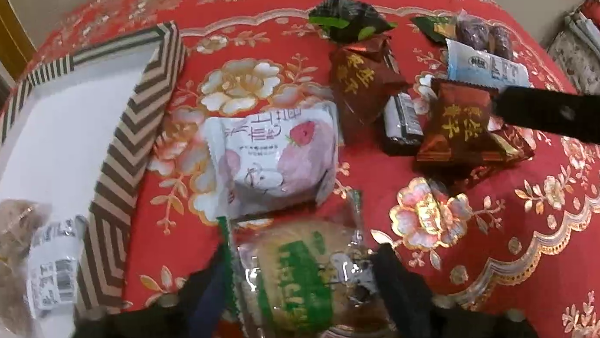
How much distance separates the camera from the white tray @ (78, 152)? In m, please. 0.147
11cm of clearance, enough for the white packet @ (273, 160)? yes
